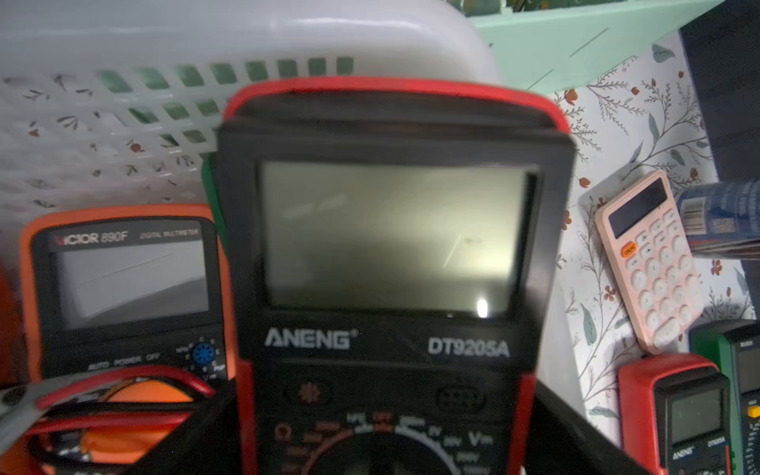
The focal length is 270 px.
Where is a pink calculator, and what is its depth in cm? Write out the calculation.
Position in the image: (653, 263)
Endpoints: (627, 188), (677, 336)
Size in pixels = √((677 - 627)² + (336 - 188)²) = 156 px
Real size ≈ 14.0 cm
Distance from the camera = focal length × real size / size in pixels = 270 × 14.0 / 156 = 24.2 cm
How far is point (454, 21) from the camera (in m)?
0.093
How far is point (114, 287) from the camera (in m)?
0.113
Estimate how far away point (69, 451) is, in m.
0.102
